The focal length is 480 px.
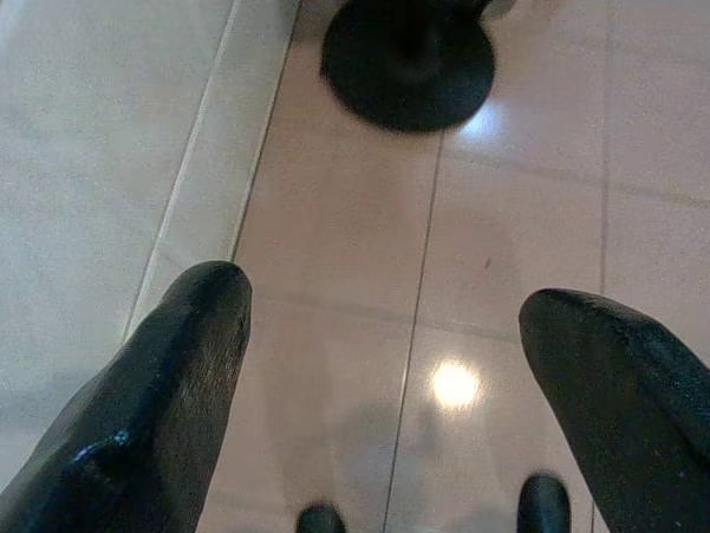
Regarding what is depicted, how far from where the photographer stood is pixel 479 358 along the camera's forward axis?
0.69 meters

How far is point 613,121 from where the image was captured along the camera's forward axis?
78.9 cm

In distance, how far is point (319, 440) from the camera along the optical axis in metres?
0.66

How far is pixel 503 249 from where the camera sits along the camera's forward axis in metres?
0.73

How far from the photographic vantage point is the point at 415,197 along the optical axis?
75.0 centimetres

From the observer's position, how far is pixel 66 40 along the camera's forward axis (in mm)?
268

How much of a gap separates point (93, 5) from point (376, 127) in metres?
0.54

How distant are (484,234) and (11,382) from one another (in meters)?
0.62

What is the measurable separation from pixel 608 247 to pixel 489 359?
0.855 feet

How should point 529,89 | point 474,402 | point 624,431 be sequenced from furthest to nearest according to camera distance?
1. point 529,89
2. point 474,402
3. point 624,431

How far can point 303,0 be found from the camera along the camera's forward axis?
833 millimetres

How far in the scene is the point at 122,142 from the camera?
345 millimetres

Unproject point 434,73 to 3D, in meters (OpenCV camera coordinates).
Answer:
(0.130, -0.317, 0.786)

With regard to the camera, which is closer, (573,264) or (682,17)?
(573,264)

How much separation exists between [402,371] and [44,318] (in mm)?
478

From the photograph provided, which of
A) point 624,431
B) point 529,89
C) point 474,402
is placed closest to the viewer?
point 624,431

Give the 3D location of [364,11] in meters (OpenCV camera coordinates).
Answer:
(0.016, -0.434, 0.812)

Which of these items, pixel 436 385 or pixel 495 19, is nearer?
pixel 436 385

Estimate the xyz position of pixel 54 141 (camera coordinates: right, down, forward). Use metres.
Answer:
(-0.172, -0.072, 0.276)

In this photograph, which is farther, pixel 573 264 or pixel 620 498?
pixel 573 264

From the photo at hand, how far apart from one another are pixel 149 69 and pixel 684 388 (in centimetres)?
39.4

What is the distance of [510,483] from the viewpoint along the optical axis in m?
0.64

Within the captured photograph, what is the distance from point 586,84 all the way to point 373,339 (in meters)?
0.56
